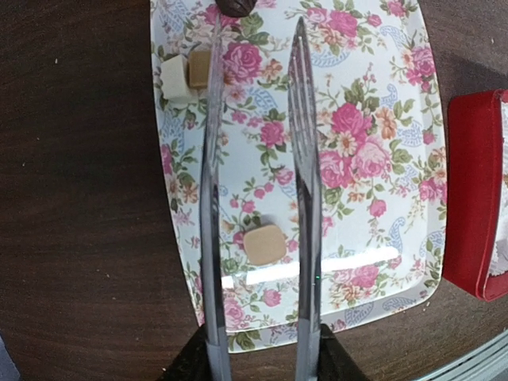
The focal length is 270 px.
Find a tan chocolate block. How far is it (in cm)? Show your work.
Pixel: (263, 242)
Edges: (246, 251), (284, 239)
Apparent size = √((284 − 246)² + (251 − 239)²) = 40 px
True size ≈ 2.7 cm
Distance from the camera = focal length × true size / apparent size = 270 × 2.7 / 40 = 18.2 cm
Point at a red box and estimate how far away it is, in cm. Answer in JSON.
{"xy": [475, 119], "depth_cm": 16.5}
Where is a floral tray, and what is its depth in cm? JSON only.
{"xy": [383, 155], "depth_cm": 18.9}
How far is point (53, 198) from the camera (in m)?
0.16
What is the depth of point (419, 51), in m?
0.17
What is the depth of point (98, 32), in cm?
14.9
